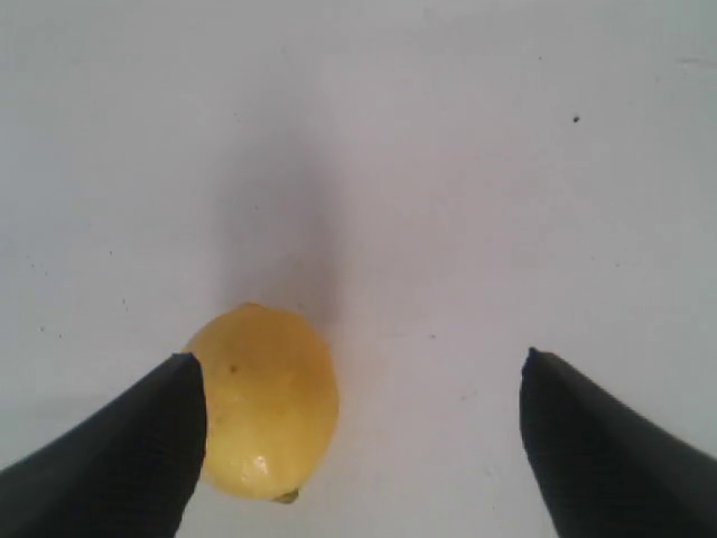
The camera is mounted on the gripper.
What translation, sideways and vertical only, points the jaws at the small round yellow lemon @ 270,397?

2.7 cm to the left; 2.8 cm down.

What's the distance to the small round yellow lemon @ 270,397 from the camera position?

About 16.3 cm.

